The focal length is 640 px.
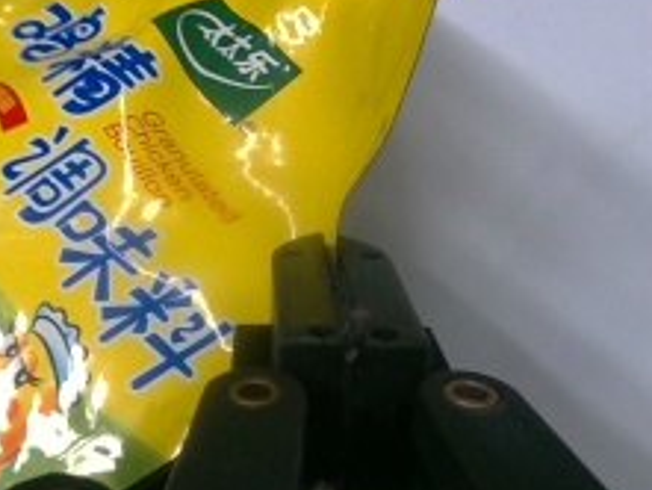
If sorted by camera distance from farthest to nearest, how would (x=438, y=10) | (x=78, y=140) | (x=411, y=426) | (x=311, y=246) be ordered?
(x=438, y=10) → (x=78, y=140) → (x=311, y=246) → (x=411, y=426)

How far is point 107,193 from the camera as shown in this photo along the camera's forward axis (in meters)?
0.12

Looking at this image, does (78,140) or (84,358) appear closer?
(84,358)

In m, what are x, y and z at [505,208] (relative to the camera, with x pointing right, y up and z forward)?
(0.039, 0.008, 0.145)

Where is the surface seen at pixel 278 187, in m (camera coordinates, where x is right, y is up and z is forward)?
(-0.009, 0.010, 0.117)

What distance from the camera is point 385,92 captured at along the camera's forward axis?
125 millimetres

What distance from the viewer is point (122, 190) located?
0.12 metres

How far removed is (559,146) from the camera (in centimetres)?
15.1

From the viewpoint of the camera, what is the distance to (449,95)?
0.16 meters

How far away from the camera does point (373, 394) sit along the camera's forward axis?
0.261ft

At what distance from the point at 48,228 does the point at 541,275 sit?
0.10 metres

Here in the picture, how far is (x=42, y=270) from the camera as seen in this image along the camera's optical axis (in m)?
0.12

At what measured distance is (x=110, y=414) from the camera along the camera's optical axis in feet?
0.33

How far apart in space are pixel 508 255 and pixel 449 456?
0.08m

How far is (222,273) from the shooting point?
102 mm

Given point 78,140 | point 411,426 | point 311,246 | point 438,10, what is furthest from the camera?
point 438,10

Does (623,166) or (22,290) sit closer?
(22,290)

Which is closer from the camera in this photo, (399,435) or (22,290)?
(399,435)

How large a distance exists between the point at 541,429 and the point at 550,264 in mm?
76

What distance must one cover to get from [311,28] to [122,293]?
7.1 cm

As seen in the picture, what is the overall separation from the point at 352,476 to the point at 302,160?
0.200 ft

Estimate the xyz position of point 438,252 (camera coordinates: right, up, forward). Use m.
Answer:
(0.024, -0.002, 0.142)
